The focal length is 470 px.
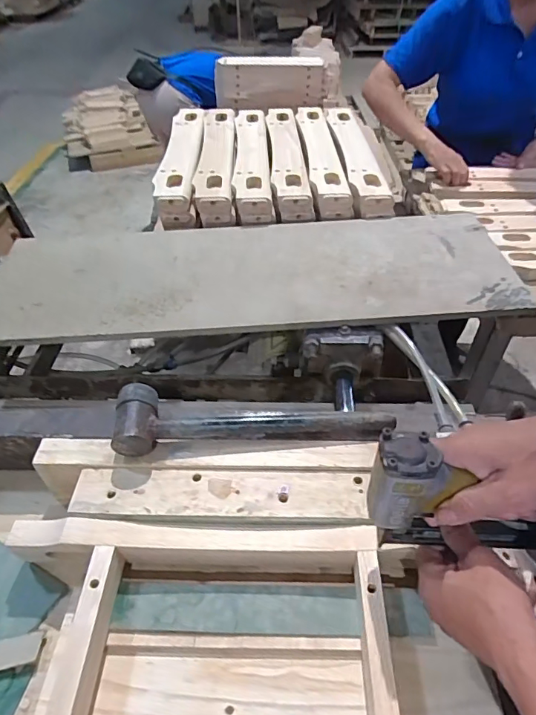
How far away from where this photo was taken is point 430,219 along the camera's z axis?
2.750 ft

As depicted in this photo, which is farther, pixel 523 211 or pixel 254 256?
pixel 523 211

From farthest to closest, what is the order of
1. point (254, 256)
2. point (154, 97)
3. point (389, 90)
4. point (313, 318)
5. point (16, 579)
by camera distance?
point (154, 97) → point (389, 90) → point (254, 256) → point (313, 318) → point (16, 579)

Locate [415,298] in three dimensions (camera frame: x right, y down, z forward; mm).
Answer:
(216, -85, 683)

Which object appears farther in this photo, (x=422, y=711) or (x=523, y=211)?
(x=523, y=211)

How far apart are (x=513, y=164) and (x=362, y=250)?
711mm

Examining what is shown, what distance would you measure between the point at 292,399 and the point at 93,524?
34.8 centimetres

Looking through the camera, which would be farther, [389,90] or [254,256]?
[389,90]

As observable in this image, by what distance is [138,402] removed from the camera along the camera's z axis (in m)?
0.548

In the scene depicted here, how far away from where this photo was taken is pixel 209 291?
2.368ft

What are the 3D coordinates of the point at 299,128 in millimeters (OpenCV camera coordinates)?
(75, -540, 1119)

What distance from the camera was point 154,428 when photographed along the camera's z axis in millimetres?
540

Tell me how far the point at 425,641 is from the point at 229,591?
0.667 feet

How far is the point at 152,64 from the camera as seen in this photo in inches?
88.09

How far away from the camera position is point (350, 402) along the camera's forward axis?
693mm

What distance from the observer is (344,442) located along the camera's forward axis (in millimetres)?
554

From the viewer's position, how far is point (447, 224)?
82.7cm

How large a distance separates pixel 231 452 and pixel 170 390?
22.0cm

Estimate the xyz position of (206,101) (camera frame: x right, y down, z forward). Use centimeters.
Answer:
(-28.7, -120.1, 223.6)

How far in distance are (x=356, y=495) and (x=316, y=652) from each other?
0.157 metres

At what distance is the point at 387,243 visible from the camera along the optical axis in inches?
31.06

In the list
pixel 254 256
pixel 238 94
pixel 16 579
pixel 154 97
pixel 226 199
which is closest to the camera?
pixel 16 579

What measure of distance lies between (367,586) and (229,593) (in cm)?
14.5
